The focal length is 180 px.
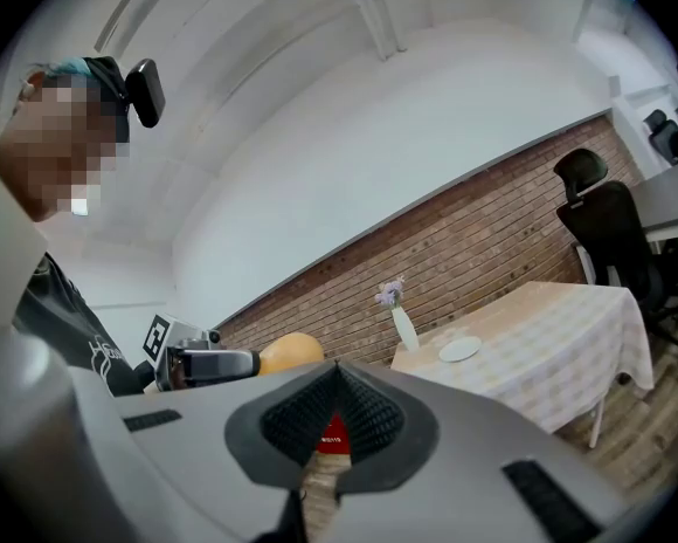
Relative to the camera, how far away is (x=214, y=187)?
5.953ft

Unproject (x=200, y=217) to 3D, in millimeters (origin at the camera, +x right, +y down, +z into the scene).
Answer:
(-1827, -726, 1929)

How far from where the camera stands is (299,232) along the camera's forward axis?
124.9 cm

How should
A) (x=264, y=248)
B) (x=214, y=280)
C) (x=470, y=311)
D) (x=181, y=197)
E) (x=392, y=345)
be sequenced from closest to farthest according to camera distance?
(x=470, y=311)
(x=392, y=345)
(x=264, y=248)
(x=214, y=280)
(x=181, y=197)

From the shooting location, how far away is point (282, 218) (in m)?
1.32

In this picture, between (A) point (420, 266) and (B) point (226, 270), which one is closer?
(A) point (420, 266)

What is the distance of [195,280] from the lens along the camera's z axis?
6.364 ft

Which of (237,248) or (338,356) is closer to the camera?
(338,356)

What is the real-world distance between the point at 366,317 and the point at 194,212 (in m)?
2.67

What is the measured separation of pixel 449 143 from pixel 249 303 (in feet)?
6.44

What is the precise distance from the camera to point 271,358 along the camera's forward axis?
0.15m

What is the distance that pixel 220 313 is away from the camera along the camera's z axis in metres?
1.69

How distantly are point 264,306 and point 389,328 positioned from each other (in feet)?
3.74

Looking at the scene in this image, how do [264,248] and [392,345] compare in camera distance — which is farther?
[264,248]

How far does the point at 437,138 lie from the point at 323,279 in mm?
1241

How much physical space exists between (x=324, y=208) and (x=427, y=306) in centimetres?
92.6

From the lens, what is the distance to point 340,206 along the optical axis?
1.12m

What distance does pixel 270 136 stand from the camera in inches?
56.50

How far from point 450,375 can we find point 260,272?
4.721 feet

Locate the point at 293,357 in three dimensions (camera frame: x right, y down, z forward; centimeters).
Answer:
(-4.2, 8.0, 15.2)

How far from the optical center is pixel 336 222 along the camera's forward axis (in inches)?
44.78

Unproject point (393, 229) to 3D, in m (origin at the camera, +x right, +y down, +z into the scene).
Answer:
(0.358, -0.274, 1.124)

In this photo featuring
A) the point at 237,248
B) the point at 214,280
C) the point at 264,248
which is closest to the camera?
the point at 264,248
